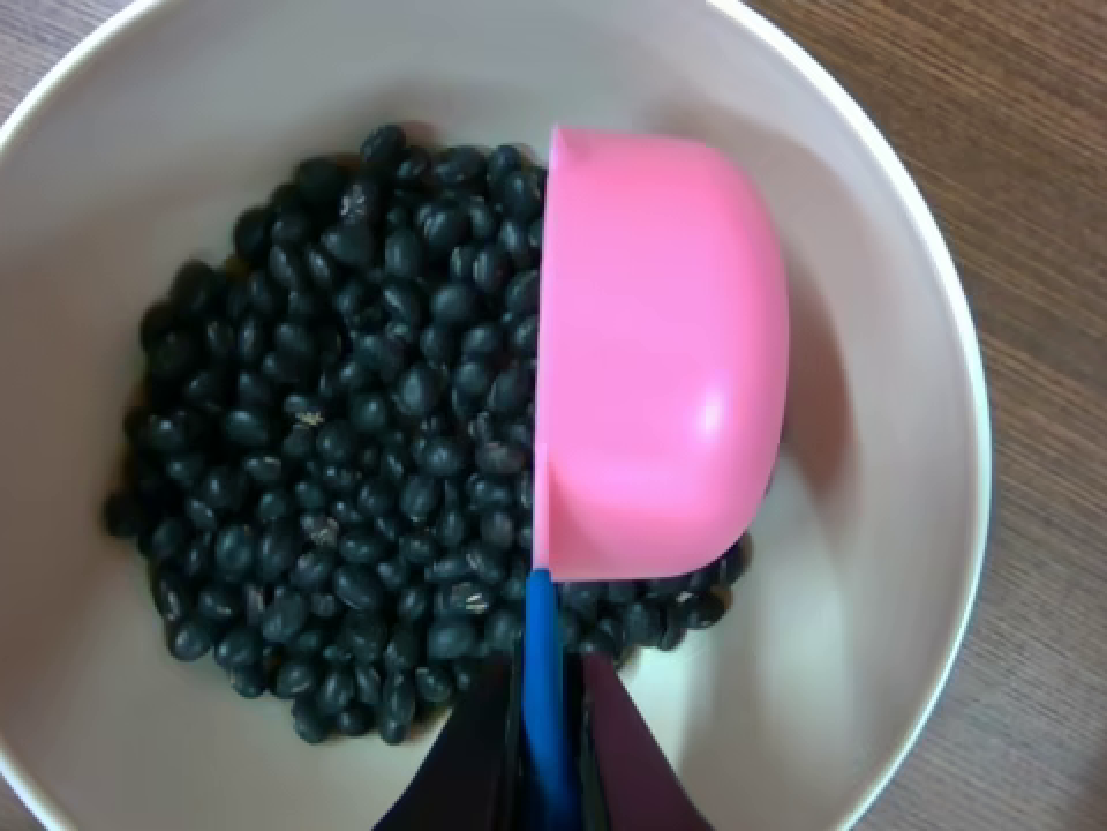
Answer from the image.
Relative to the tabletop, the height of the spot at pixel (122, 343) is 67 mm.
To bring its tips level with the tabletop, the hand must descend 124 mm.
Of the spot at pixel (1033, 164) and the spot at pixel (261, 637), the spot at pixel (261, 637) is higher.
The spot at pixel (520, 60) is 73 mm above the tabletop.
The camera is 216 mm above the tabletop.
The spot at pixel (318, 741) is 61 mm above the tabletop.
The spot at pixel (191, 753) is 80 mm above the tabletop.
